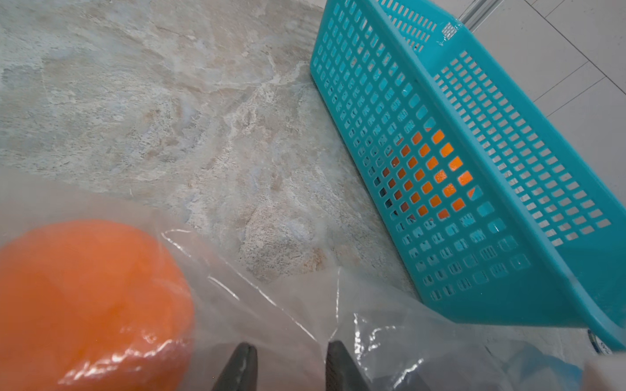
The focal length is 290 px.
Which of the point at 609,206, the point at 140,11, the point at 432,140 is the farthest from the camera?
the point at 609,206

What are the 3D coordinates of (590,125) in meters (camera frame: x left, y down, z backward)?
(-0.478, -0.115, -0.546)

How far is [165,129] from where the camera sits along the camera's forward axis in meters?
0.191

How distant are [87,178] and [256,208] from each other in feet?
0.321

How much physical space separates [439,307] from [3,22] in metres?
0.338

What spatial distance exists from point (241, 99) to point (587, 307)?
247mm

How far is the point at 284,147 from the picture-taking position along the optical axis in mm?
246

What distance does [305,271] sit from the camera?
19.5 cm

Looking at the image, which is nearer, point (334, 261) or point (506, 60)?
point (334, 261)

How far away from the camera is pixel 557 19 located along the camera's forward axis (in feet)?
1.853

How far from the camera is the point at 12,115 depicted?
0.142 metres

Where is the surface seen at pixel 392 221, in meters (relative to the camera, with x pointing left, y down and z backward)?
(-0.064, 0.020, -0.249)

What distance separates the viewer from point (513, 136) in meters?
0.374

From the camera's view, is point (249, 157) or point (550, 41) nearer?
point (249, 157)

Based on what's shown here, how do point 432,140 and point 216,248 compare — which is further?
point 432,140

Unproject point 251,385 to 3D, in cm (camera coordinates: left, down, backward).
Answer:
(1.8, 5.2, -8.7)

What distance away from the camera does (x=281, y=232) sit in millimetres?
200

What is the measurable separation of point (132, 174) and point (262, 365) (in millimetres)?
123

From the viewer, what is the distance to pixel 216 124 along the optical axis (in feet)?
0.716

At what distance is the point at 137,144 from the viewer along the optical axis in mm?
174

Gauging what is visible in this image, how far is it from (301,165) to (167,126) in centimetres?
10.6

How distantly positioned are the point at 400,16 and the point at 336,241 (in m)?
0.297

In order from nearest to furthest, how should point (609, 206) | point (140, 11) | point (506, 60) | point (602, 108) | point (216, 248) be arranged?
point (216, 248), point (140, 11), point (609, 206), point (602, 108), point (506, 60)
